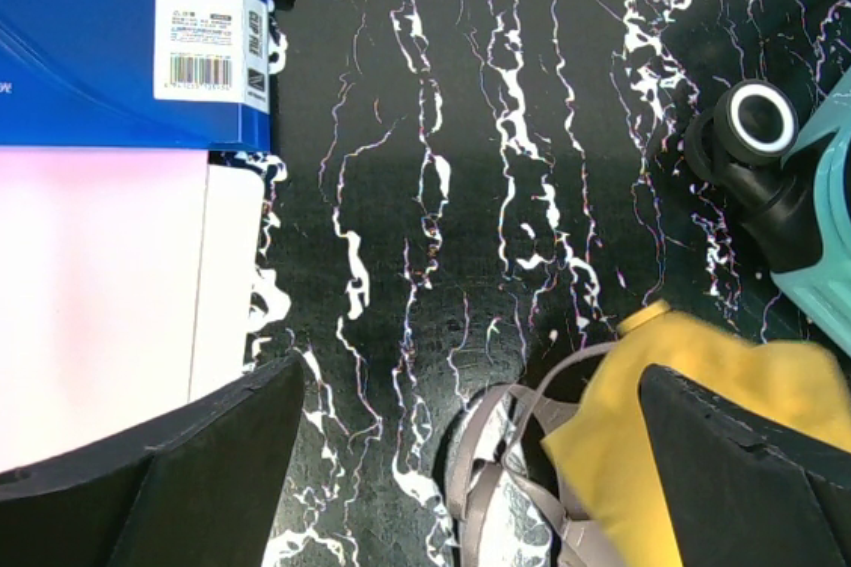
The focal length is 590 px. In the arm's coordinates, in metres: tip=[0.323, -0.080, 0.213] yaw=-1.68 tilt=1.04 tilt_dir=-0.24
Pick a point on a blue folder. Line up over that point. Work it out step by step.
Blue folder: pixel (101, 39)
Going straight down, the gripper lands at: (404, 388)
Error right in the image ≈ -0.166 m
Error up in the image ≈ 0.176 m
Image right, in the arm's axes = (cos(yaw), sin(yaw)) = (cos(-1.68), sin(-1.68)) = (-0.109, -0.994)
Image up, in the arm's axes = (-sin(yaw), cos(yaw)) = (0.994, -0.109)
Move = error right × image right + error up × image up = -0.166 × (-0.109, -0.994) + 0.176 × (0.994, -0.109) = (0.193, 0.146) m
Target = tip + move = (0.323, -0.080) + (0.193, 0.146) = (0.516, 0.066) m
Length of the move = √(0.193² + 0.146²) = 0.242 m
Lined up already (within 0.02 m)? 0.242 ≥ 0.02, so no
